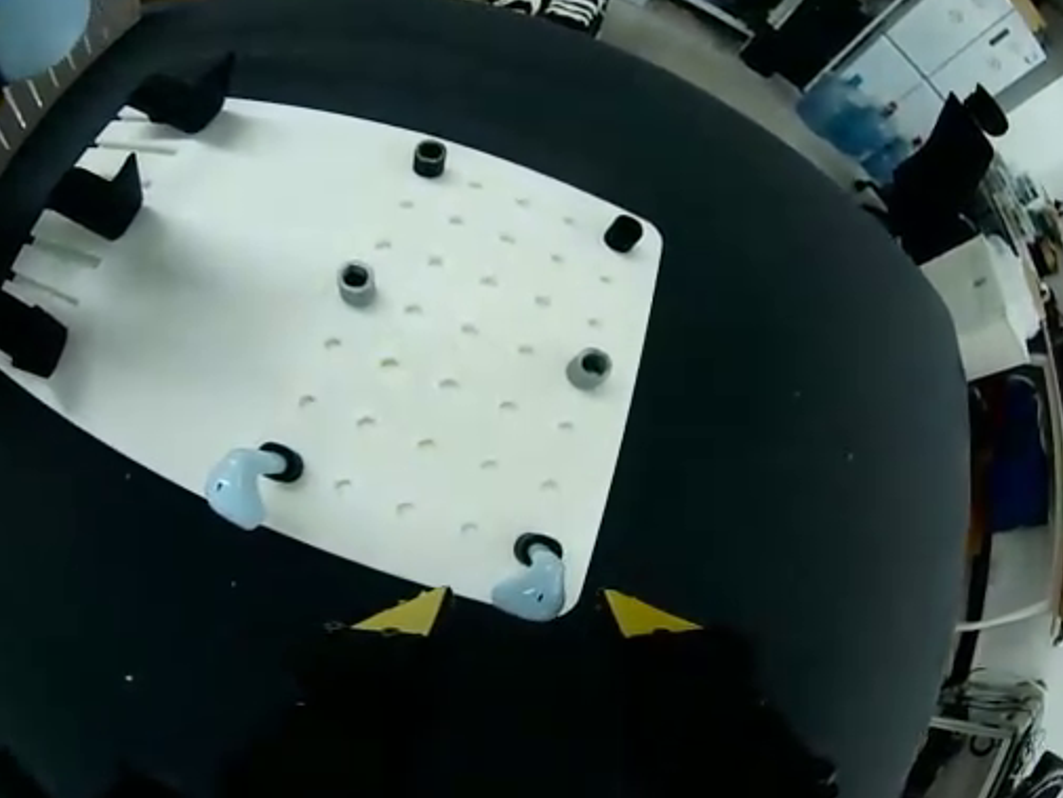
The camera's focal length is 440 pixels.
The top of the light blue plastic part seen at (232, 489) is 44mm above the table.
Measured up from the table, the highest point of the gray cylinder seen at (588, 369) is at 21mm.
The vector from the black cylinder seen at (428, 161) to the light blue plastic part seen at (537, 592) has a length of 147mm.
